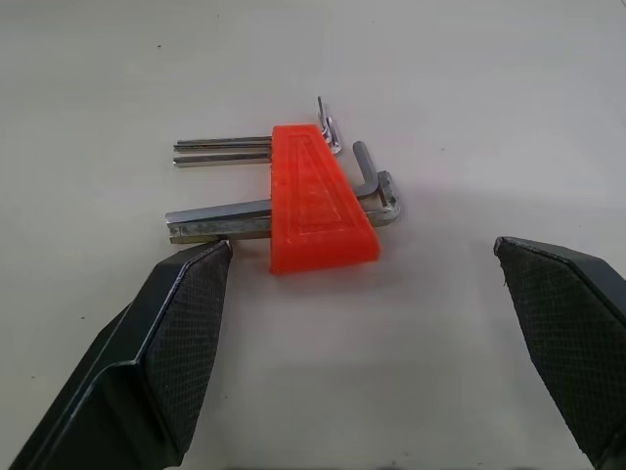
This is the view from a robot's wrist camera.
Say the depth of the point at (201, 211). 11.1 cm.
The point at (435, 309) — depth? 10.4 cm.
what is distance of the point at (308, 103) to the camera 13.7 cm.
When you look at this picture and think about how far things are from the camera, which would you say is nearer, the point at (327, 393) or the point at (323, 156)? The point at (327, 393).
